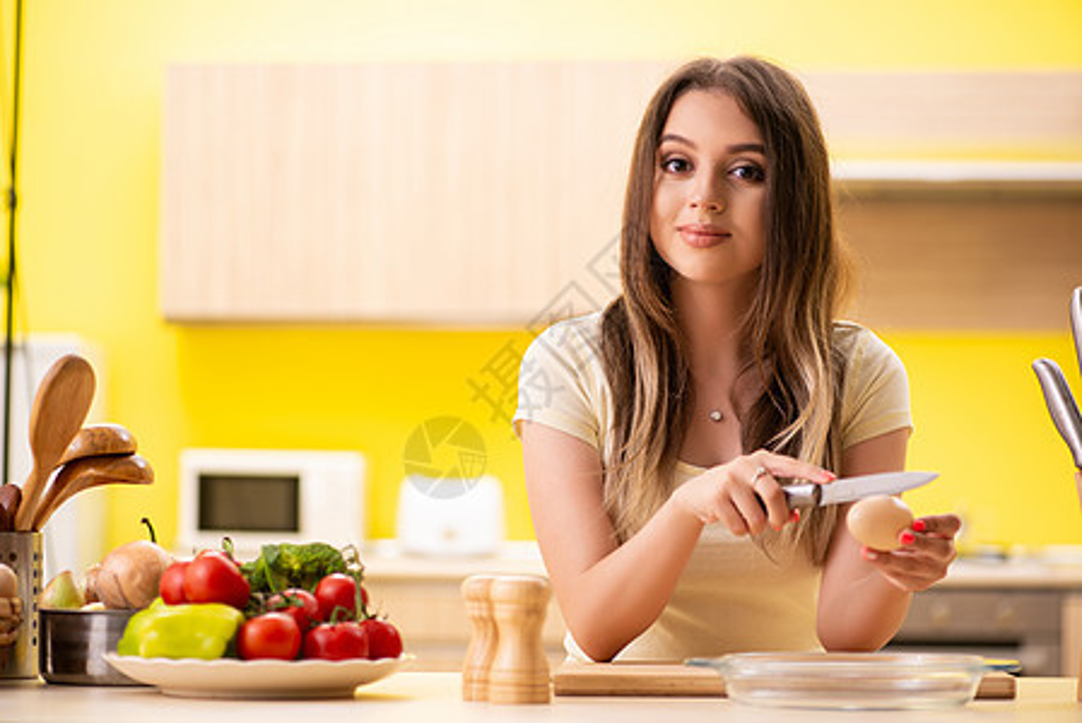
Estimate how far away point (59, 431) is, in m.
1.510
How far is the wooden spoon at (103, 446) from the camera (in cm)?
155.1
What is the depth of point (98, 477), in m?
1.554
